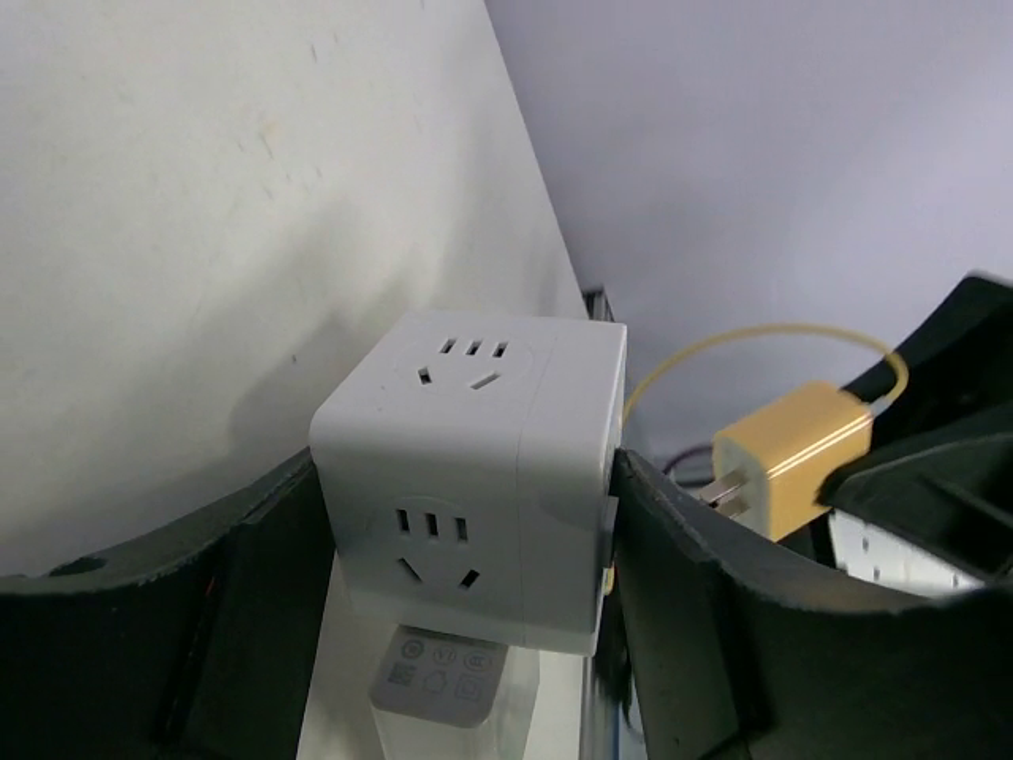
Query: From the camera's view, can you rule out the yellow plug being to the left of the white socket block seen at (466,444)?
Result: Yes.
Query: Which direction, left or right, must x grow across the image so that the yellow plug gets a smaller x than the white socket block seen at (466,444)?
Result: Left.
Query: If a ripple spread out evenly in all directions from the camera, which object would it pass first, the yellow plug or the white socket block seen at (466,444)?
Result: The white socket block.
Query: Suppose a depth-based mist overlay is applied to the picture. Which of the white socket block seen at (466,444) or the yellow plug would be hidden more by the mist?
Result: The yellow plug.
